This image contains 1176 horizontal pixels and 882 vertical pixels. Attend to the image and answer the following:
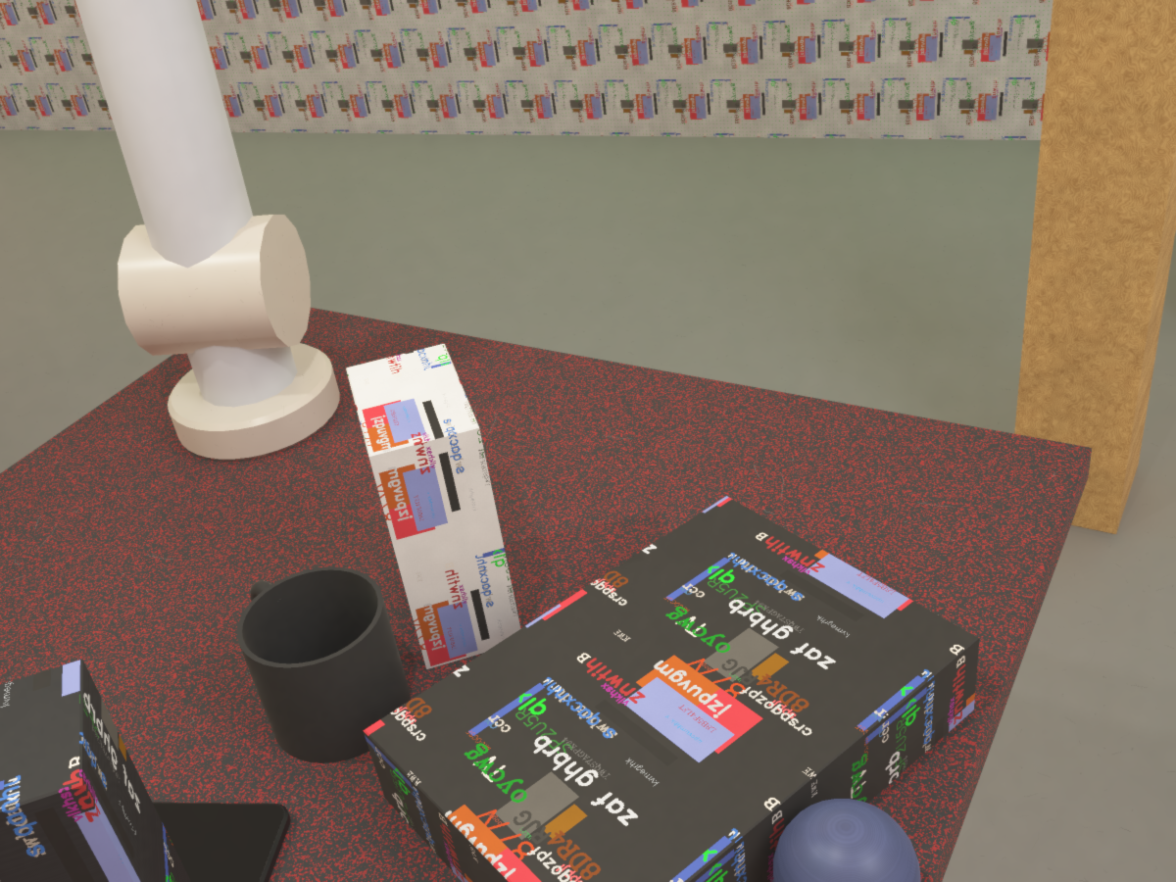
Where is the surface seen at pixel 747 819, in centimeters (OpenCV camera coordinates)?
(7.4, 17.6, 57.3)

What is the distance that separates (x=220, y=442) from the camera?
97.2 cm

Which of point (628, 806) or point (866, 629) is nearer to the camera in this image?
point (628, 806)

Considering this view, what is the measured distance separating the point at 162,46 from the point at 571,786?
22.69 inches

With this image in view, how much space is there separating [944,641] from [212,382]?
60.5 cm

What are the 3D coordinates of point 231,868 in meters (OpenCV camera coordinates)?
(-0.186, 0.224, 0.645)

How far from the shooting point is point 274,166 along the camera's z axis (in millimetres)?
3605

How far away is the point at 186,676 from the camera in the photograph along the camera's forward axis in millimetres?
783

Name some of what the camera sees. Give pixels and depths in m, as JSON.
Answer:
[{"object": "mug", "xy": [334, 685], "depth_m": 0.677}]

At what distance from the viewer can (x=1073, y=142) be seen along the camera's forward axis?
1.563m

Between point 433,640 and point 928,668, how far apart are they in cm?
29.3

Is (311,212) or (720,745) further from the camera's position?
(311,212)

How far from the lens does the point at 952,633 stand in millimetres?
655

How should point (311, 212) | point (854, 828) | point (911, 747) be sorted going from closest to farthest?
1. point (854, 828)
2. point (911, 747)
3. point (311, 212)

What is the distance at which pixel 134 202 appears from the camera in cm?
350.0

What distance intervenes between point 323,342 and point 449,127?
2.644 m

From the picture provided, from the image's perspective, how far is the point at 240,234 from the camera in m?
0.923

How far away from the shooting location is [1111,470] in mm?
1792
